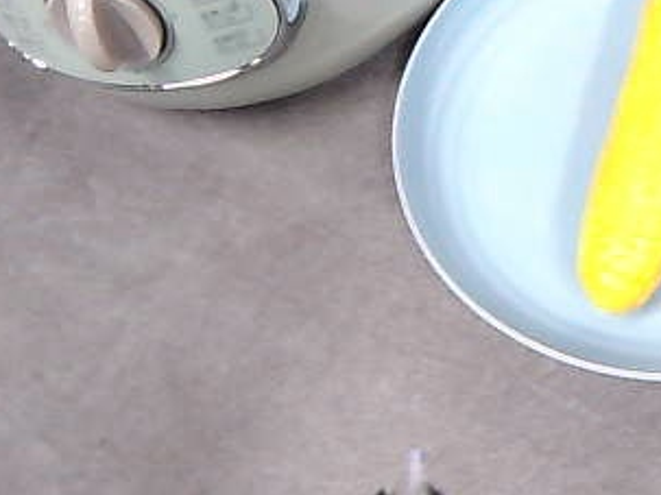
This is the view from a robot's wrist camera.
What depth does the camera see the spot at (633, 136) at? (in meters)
0.329 meters

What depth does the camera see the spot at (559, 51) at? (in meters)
0.392 meters

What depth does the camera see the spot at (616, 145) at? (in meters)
0.333 meters

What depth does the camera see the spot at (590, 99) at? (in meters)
0.379 meters

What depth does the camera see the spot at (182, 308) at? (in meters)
0.395 meters

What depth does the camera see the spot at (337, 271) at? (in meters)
0.383 meters

